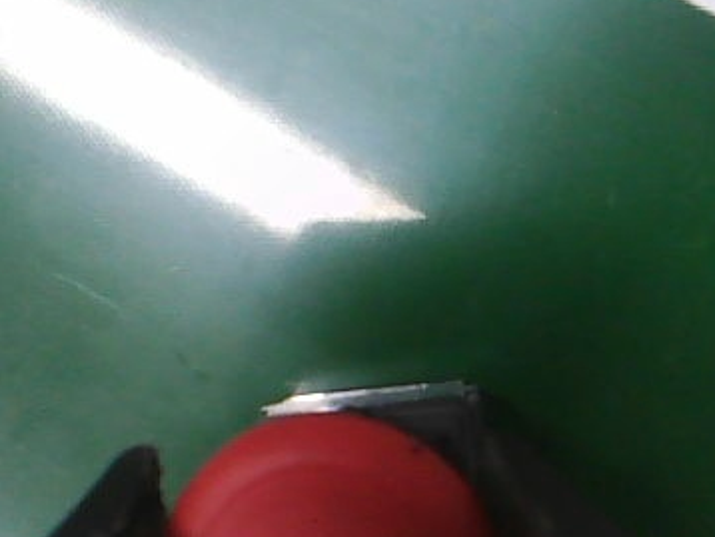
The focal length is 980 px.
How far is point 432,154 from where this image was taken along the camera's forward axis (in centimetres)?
17.8

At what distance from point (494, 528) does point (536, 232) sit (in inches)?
3.35

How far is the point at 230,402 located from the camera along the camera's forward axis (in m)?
0.18

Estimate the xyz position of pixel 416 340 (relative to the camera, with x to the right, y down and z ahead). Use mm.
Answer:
(11, 13, 179)

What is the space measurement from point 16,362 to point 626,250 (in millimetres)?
114

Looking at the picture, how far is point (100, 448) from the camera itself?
0.18 m

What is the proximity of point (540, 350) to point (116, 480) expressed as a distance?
0.10m

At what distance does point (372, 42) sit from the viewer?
0.18 metres

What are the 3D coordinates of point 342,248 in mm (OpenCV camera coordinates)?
(-3, -4, 179)

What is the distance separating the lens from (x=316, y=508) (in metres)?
0.10

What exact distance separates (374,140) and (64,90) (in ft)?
0.19

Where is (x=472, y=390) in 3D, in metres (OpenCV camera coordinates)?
(0.020, 0.021, 0.171)

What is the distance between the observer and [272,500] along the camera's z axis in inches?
3.79

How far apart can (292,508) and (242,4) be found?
0.365ft

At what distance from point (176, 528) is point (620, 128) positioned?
0.11 m

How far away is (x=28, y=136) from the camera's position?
18.2cm

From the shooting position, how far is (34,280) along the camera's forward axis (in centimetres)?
18.3

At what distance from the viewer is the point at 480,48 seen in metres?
0.18
